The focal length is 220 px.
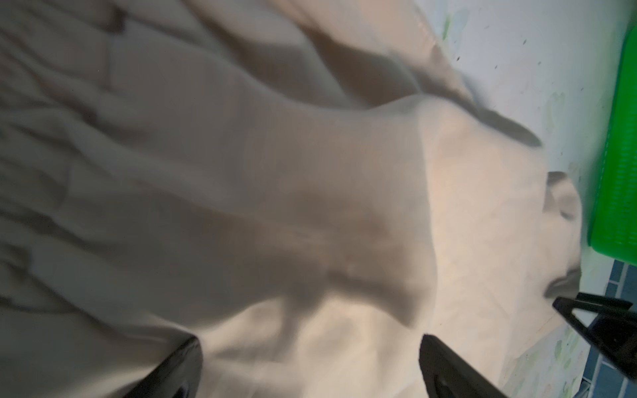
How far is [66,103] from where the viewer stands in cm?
8.5

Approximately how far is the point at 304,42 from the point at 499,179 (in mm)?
191

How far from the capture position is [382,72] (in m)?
0.133

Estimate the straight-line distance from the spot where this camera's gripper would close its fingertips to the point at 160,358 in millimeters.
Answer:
66

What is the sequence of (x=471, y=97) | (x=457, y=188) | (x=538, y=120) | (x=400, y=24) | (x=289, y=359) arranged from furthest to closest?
1. (x=538, y=120)
2. (x=471, y=97)
3. (x=457, y=188)
4. (x=400, y=24)
5. (x=289, y=359)

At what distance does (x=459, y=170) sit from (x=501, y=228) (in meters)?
0.079

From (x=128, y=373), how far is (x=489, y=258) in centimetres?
25.3

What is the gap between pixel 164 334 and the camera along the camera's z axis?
0.099 m

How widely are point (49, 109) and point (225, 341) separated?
0.113 metres

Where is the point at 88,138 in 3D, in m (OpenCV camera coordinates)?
(-0.088, -0.028, 0.088)

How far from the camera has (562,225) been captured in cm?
29.0

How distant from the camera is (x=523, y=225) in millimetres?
216

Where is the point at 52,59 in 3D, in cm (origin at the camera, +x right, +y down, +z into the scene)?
(-9.4, -5.3, 8.1)

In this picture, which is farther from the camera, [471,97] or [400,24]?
[471,97]

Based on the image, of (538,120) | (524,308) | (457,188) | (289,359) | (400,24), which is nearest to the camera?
(289,359)

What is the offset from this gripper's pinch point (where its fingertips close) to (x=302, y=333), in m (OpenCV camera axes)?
(-0.004, 0.010, 0.028)

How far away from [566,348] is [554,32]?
1.684ft

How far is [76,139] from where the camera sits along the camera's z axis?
0.087m

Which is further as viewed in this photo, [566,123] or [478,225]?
[566,123]

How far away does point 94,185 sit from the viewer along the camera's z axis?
0.093 metres

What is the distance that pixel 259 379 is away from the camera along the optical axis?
4.55 inches

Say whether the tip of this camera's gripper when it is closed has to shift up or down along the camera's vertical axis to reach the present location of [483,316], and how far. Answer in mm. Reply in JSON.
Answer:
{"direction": "down", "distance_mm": 39}

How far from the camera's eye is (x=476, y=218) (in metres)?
0.173

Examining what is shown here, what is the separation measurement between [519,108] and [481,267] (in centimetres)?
15.7

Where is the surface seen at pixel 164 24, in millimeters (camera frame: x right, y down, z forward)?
(-60, -73, 91)

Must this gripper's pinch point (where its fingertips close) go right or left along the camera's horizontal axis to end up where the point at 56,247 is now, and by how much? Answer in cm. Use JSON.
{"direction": "left", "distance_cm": 10.3}

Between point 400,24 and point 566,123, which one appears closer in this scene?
point 400,24
